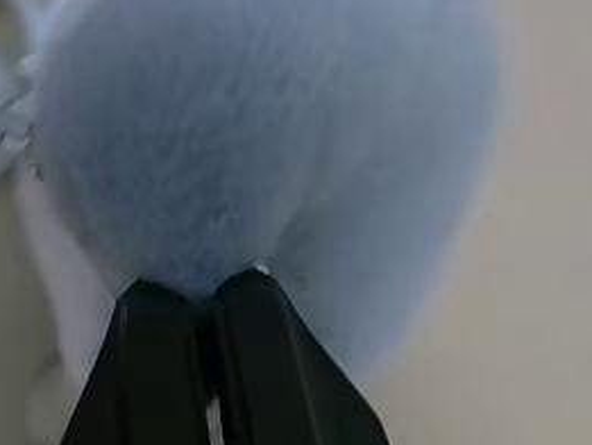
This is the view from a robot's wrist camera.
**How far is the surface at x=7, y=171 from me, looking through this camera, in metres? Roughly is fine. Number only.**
0.17

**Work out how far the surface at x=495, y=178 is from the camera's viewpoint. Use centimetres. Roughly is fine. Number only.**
22

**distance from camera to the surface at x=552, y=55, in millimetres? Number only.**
221

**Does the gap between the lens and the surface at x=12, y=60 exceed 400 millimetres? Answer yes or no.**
no

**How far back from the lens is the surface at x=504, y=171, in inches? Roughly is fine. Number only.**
9

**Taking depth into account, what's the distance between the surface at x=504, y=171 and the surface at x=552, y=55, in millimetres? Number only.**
30

